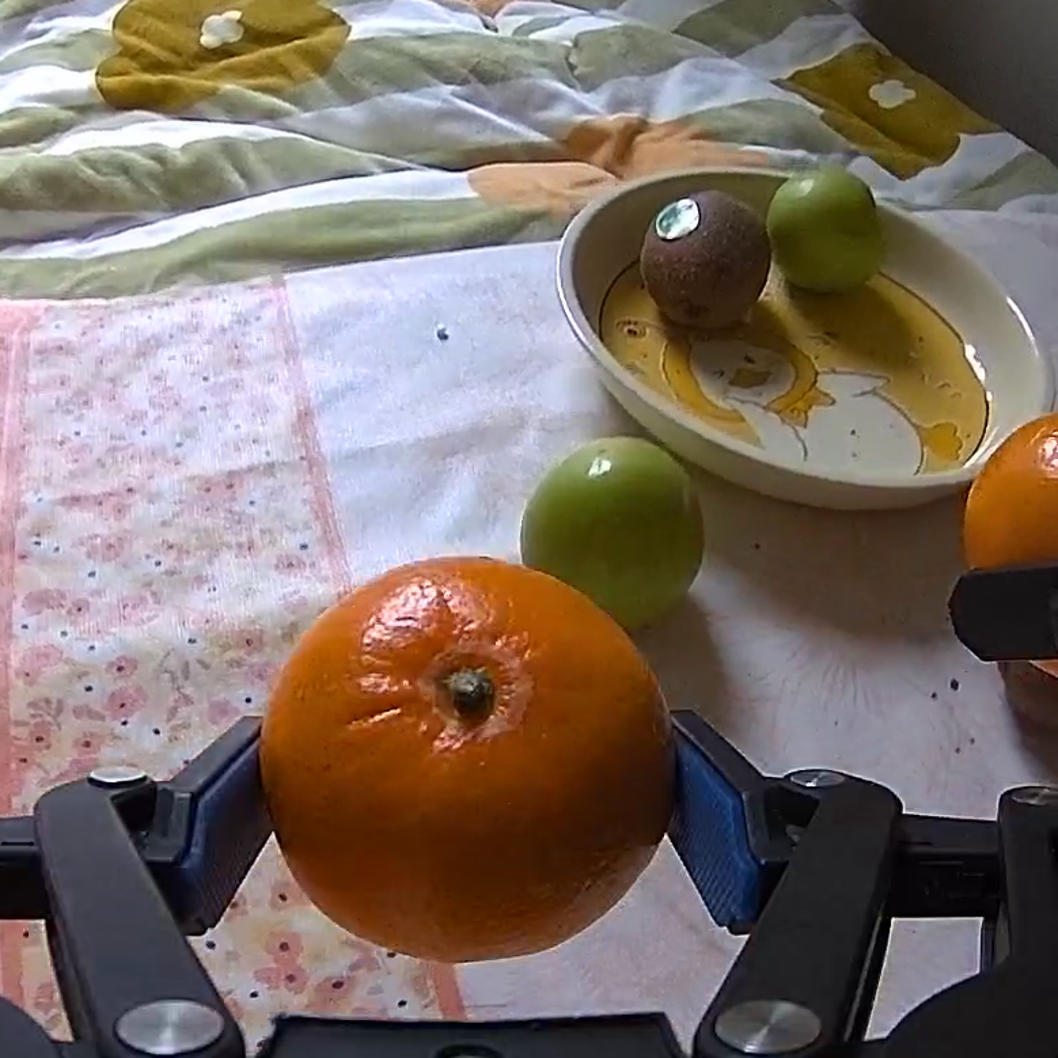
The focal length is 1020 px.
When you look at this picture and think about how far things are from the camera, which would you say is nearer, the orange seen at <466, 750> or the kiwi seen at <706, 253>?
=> The orange is nearer the lens.
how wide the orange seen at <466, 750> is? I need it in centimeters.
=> Around 5.1 cm, I'd say.
